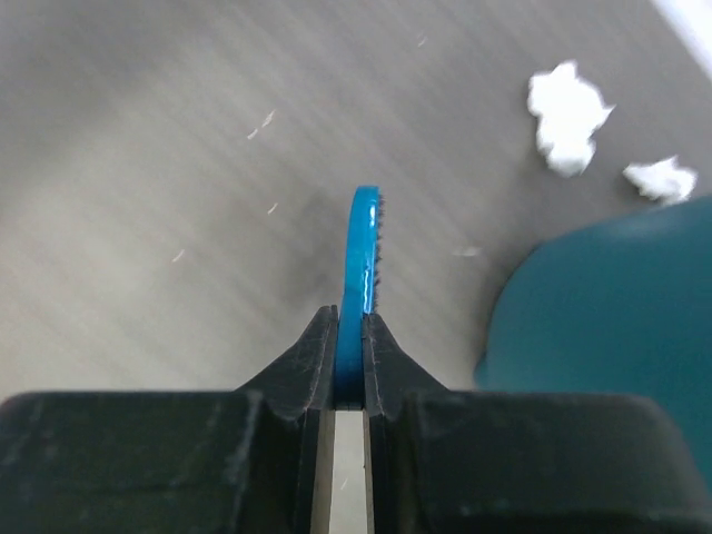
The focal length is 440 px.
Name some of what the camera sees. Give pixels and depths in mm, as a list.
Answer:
- teal bin (602, 323): 238 mm
- table (167, 167): 300 mm
- brush (362, 239): 163 mm

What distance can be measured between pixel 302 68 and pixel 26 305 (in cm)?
24.9

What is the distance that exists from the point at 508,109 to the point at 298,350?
13.53 inches

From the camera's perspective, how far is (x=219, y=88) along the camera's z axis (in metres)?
0.311

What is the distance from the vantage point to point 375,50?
1.127ft

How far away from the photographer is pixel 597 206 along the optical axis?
394 mm

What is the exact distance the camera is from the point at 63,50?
286 millimetres

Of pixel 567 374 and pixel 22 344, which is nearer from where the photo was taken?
pixel 567 374

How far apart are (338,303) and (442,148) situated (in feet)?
0.498

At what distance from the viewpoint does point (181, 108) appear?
30.4 centimetres

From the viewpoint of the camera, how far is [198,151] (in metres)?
0.306

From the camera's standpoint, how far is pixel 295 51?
32.7 centimetres

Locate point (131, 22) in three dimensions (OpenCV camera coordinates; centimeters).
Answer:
(-15.6, -16.8, 29.8)

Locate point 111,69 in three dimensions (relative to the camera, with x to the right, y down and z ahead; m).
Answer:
(-0.167, -0.134, 0.293)

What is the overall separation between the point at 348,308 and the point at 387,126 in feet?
0.799

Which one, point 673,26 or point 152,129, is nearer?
point 152,129

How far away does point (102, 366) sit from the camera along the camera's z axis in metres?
0.285

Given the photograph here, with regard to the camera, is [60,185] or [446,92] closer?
[60,185]
